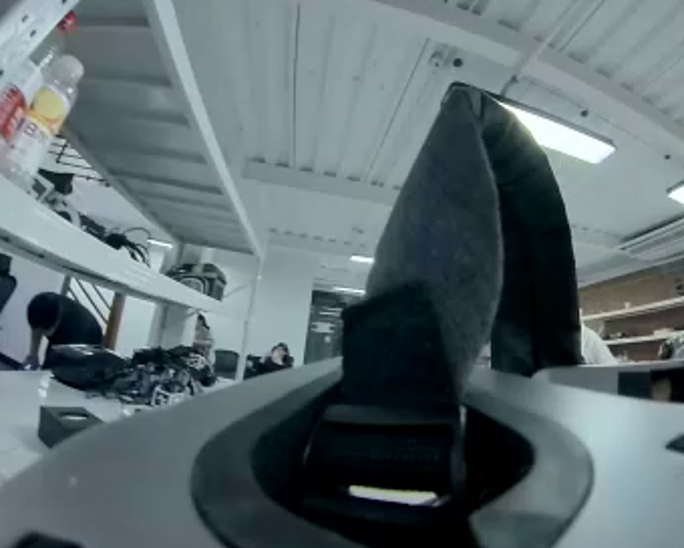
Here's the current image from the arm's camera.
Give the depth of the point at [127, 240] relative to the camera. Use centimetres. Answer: 95.4
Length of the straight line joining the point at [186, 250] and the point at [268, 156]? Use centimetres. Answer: 125.9
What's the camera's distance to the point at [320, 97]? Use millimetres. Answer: 1903
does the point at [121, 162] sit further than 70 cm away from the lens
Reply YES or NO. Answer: YES.
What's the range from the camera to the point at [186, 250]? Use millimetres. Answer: 2059
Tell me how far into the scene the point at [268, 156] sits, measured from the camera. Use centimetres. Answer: 277.0
